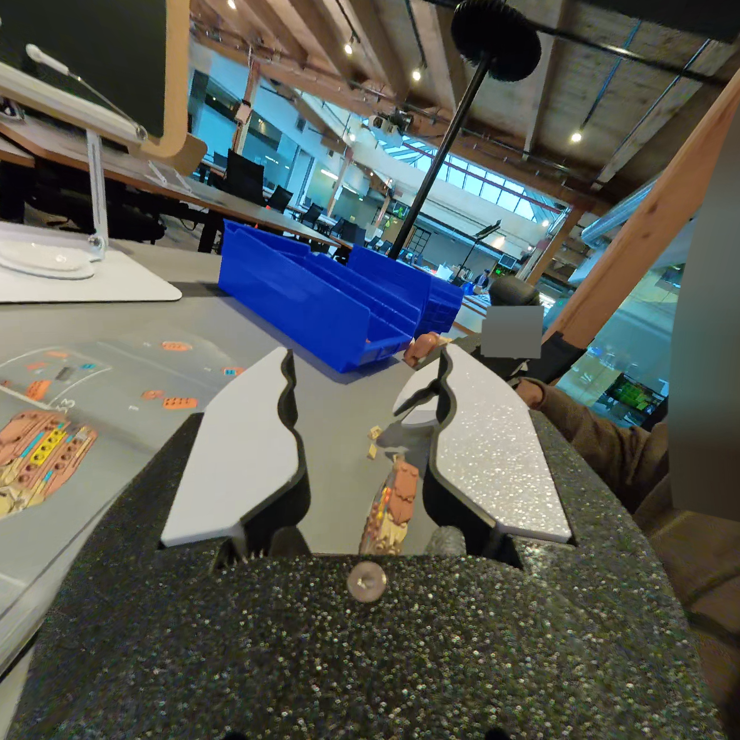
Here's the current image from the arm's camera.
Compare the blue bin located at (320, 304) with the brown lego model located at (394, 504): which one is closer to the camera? Closer: the brown lego model
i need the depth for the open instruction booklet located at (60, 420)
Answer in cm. It's roughly 16 centimetres from the lens.
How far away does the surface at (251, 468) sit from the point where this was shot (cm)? I'd estimate 7 centimetres.
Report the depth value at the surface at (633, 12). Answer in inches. The depth is 57 inches.
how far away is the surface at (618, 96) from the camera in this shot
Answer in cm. It's 336 centimetres away.
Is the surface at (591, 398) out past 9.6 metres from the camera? no
